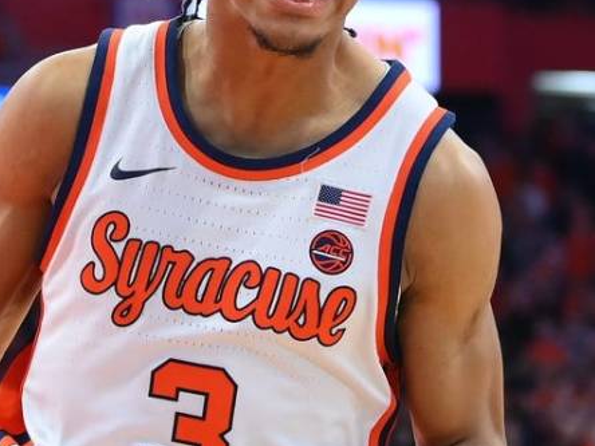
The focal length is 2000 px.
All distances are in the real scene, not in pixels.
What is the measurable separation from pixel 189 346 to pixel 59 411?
0.23 m

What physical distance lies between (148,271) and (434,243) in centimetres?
44

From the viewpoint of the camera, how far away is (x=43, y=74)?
3127 millimetres

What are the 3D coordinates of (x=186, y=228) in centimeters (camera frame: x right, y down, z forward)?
(-17, 1, 301)

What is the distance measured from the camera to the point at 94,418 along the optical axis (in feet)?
9.69

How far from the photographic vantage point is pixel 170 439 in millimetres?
2907

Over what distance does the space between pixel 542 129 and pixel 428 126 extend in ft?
56.9

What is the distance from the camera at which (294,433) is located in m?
2.94

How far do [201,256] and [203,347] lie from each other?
0.14 metres

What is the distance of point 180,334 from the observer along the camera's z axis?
2.94 meters

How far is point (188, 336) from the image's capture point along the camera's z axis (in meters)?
2.94

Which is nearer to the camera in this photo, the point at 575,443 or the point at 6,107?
the point at 6,107

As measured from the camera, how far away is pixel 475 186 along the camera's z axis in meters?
3.07

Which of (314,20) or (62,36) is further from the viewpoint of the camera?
(62,36)

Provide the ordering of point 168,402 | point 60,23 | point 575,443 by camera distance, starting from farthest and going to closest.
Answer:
point 60,23, point 575,443, point 168,402

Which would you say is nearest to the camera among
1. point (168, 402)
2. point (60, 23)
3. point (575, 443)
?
point (168, 402)

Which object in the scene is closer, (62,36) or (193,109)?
(193,109)

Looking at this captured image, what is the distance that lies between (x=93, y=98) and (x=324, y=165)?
14.9 inches

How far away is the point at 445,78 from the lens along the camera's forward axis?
65.9 ft

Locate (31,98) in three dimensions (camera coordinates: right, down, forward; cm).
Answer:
(-41, -19, 310)

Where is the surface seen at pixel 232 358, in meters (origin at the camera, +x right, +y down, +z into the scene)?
(-0.10, 0.20, 2.93)

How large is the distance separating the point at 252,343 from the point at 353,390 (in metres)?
0.18

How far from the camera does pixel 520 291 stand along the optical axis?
17857 millimetres
